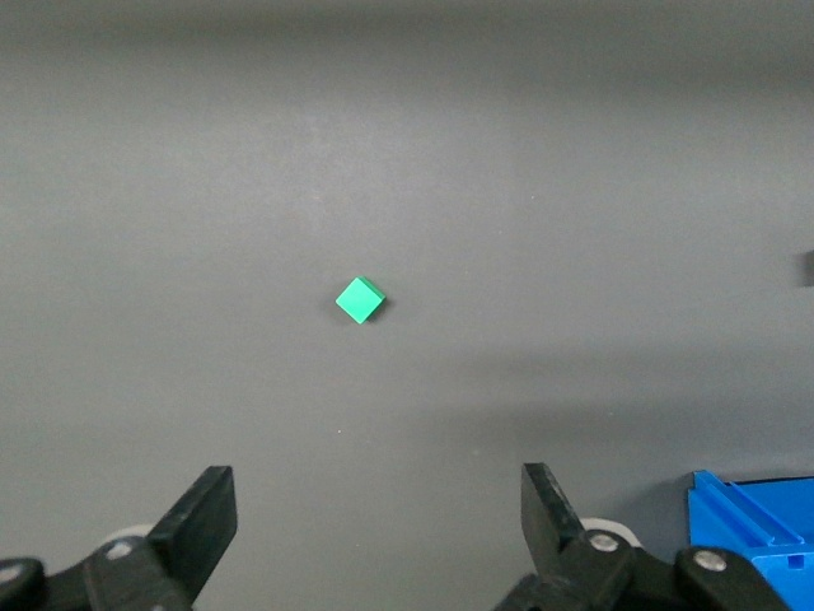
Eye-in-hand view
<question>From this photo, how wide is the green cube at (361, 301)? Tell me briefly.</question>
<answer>Probably around 1.7 inches.</answer>
